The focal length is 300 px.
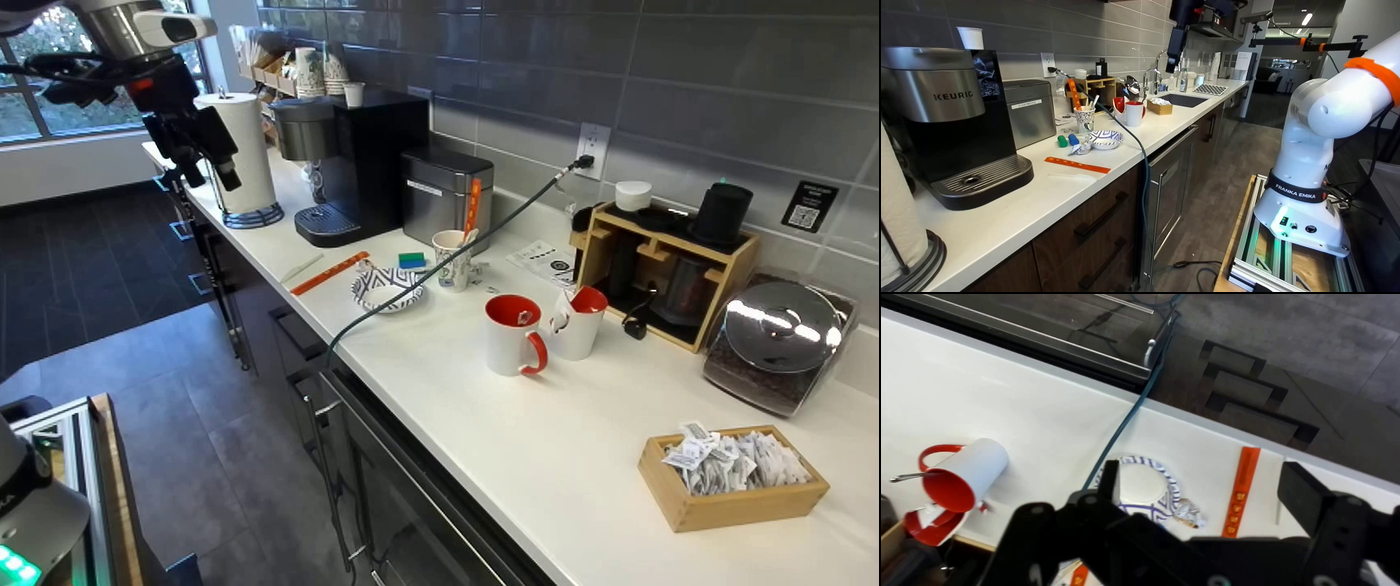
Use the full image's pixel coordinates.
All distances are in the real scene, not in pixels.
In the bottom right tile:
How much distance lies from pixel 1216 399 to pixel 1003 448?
424 mm

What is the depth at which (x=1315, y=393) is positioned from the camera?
100.8 centimetres

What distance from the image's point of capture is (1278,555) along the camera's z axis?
0.089m

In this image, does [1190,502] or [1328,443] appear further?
[1328,443]

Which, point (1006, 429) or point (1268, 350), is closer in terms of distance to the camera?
point (1006, 429)

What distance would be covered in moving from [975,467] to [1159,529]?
0.505m

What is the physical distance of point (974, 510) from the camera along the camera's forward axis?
671 mm

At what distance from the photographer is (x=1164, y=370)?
717 millimetres

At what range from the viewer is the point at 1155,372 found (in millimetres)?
547

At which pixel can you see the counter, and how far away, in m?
(1055, 428), 0.521 m

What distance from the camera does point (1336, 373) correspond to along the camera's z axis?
4.044 ft

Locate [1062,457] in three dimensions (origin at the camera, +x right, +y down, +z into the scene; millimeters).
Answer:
(-148, 30, 550)

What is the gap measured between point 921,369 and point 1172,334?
852 mm

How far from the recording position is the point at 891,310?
49.0 cm

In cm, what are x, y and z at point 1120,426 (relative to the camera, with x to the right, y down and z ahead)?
(-3.7, -2.3, 47.8)

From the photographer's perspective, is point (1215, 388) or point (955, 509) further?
point (1215, 388)

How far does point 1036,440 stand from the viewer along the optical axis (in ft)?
1.779

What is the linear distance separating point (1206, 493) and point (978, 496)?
38.8 centimetres
